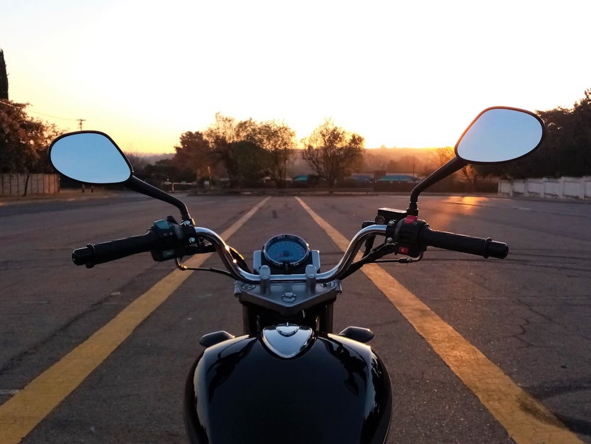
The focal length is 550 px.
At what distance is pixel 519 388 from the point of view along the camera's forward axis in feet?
13.0

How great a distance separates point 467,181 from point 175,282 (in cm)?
5258

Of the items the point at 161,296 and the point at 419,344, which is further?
the point at 161,296

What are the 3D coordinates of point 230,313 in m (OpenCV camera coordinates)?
(-0.71, 1.00, 6.05)

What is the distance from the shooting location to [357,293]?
23.1 feet

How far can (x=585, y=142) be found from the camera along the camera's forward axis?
157ft

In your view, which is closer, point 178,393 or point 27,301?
point 178,393

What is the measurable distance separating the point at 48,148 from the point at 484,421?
2930 mm

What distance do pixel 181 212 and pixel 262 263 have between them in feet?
1.41

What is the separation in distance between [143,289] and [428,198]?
3642 cm

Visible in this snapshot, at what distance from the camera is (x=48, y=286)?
25.2 feet

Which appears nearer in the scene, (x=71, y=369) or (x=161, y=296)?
(x=71, y=369)

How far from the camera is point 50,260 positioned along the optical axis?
10070mm

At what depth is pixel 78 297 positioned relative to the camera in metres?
6.99

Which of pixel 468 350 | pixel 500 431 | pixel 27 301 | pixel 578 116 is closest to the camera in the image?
pixel 500 431

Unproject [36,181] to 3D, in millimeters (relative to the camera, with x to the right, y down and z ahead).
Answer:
(-25426, -3972, 54219)

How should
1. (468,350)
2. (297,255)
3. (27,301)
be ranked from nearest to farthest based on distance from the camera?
(297,255) < (468,350) < (27,301)

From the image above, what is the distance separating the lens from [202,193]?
6247cm

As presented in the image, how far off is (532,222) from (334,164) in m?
55.0

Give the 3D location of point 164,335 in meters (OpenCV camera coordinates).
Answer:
(-1.26, 1.08, 5.29)

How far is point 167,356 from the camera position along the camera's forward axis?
470 cm

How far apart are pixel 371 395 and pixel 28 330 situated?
4872 millimetres

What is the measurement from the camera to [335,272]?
225 centimetres
